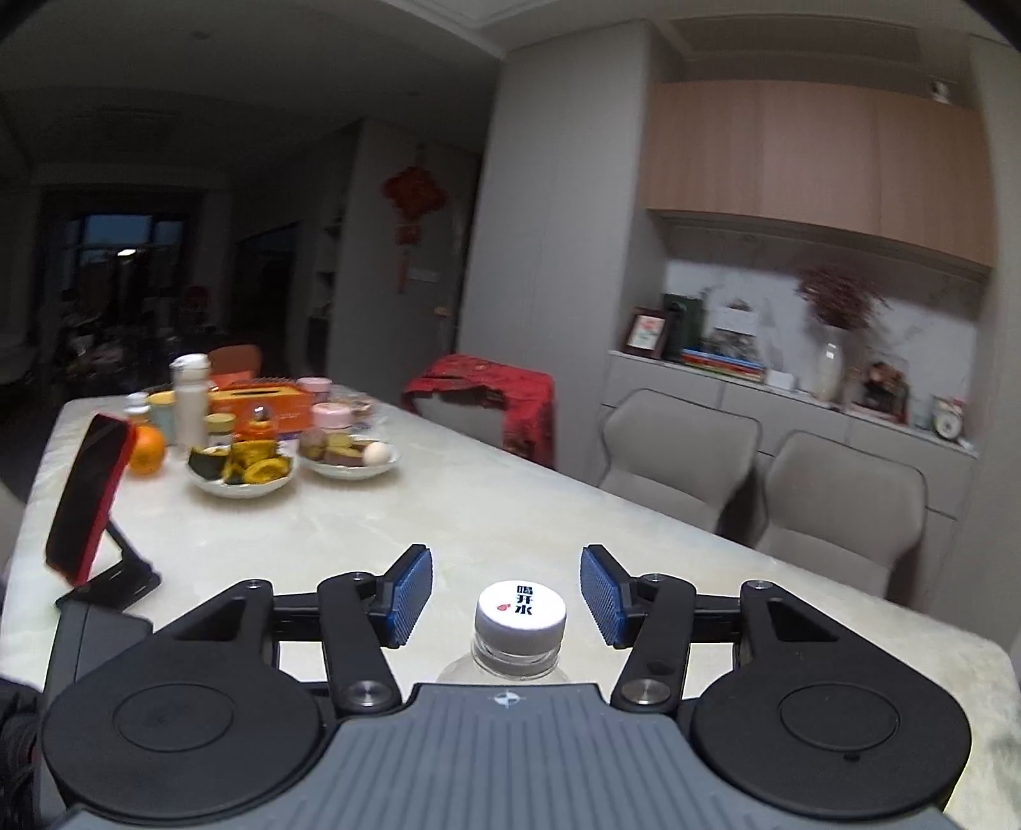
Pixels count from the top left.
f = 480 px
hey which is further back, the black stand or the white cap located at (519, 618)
The black stand.
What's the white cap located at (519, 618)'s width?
2.8 centimeters.
